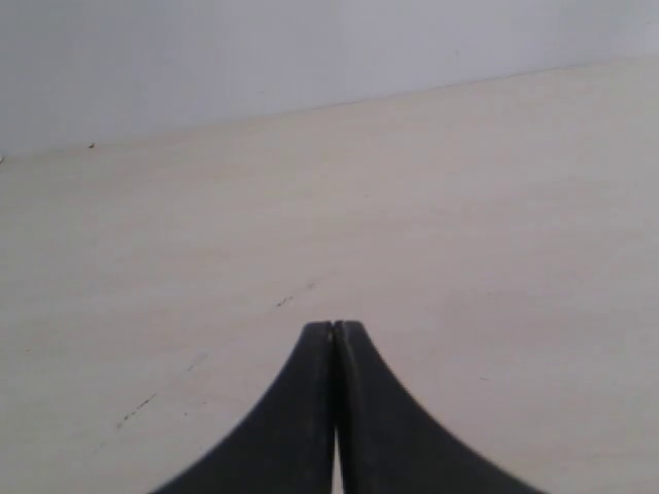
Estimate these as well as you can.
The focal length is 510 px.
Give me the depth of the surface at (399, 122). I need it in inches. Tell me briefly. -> 24.3 inches or so.
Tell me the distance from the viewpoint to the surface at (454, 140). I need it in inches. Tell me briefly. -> Its depth is about 22.1 inches.
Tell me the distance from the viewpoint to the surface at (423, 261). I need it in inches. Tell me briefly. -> It's about 15.9 inches away.
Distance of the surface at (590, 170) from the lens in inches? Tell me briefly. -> The surface at (590, 170) sits about 18.8 inches away.
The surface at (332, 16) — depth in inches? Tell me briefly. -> That's 24.2 inches.
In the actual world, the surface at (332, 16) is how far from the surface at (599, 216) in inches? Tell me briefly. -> Best guess: 15.0 inches.
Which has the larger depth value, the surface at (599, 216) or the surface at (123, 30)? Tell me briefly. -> The surface at (123, 30) is deeper.
